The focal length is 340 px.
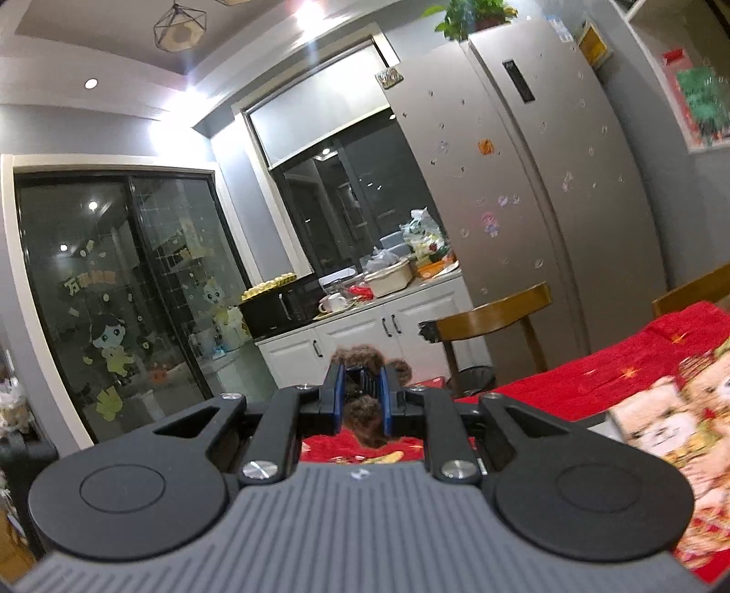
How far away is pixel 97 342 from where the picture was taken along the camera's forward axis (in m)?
1.256

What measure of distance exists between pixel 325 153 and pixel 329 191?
0.279m

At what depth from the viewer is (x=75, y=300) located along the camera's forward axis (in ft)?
3.920

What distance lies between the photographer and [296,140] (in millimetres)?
2271

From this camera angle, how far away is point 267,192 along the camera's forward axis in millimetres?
2365

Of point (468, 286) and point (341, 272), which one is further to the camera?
point (341, 272)

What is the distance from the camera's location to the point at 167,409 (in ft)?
5.009

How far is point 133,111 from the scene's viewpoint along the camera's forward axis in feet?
5.388

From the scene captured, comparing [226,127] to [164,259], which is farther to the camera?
[226,127]

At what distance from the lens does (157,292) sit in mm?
1708

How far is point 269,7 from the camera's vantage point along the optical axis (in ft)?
5.140

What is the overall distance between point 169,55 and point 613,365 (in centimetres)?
250.9

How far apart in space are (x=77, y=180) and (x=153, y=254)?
66.4cm

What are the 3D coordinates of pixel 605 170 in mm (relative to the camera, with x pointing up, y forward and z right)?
(491, 1073, 1005)

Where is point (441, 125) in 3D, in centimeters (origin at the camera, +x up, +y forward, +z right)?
(66.6, 124.1, 32.8)

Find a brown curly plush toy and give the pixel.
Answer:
(365, 413)

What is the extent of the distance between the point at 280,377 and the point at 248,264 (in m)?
0.888

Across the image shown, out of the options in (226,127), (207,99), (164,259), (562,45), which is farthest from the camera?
(226,127)
